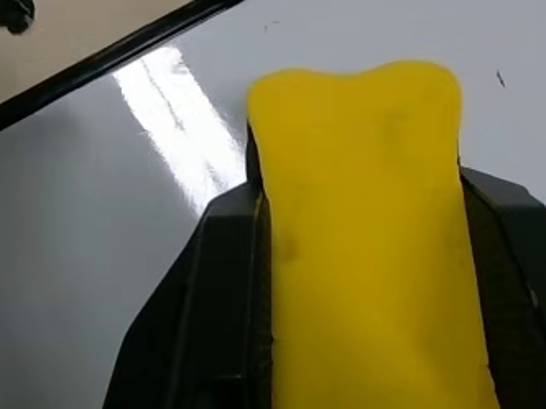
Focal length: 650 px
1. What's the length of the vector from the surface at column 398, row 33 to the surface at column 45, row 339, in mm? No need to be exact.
85
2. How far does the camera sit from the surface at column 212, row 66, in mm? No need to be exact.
121
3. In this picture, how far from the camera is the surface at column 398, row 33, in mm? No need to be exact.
126
